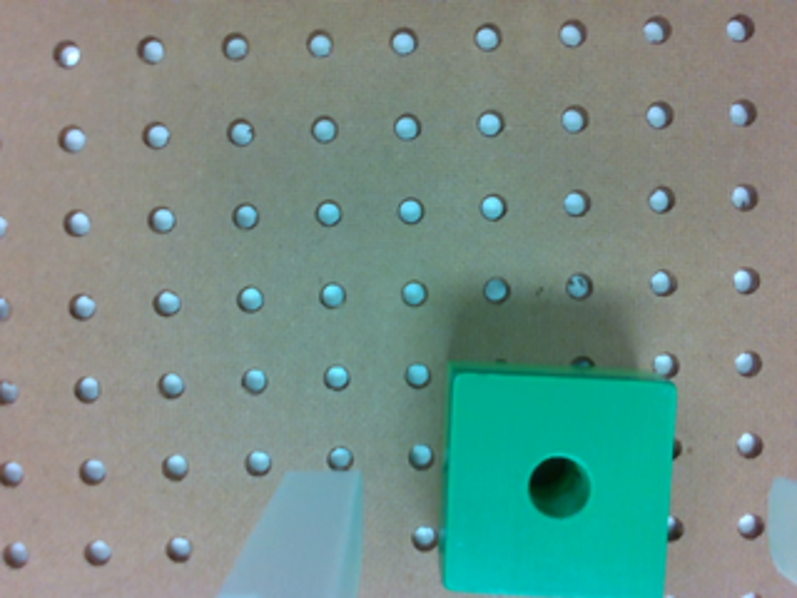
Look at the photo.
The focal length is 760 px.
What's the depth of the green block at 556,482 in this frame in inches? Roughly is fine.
9 inches
